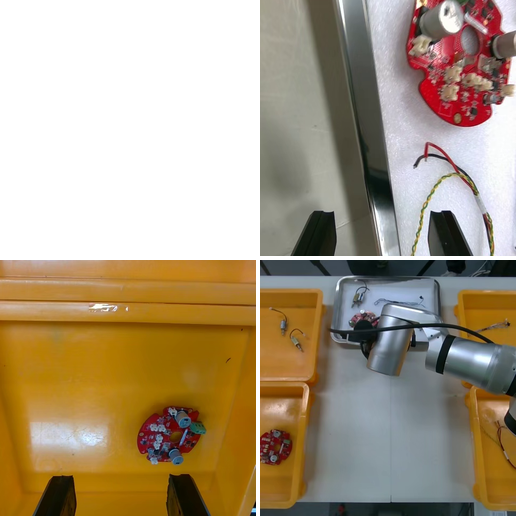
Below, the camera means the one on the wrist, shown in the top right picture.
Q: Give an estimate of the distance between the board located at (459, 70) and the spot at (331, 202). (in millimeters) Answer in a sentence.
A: The board located at (459, 70) and the spot at (331, 202) are 112 mm apart.
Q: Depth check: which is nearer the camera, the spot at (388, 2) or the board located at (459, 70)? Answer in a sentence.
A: The spot at (388, 2) and the board located at (459, 70) differ in depth, and the closer of them is the spot at (388, 2).
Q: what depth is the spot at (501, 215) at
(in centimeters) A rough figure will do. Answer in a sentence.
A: The spot at (501, 215) lies at roughly 22 cm from the camera.
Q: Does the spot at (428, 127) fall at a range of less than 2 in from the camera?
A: No
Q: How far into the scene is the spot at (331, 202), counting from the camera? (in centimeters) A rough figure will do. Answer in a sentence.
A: The spot at (331, 202) is at a depth of 12 cm.
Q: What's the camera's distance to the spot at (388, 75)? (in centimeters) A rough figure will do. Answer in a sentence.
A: The spot at (388, 75) is at a depth of 12 cm.
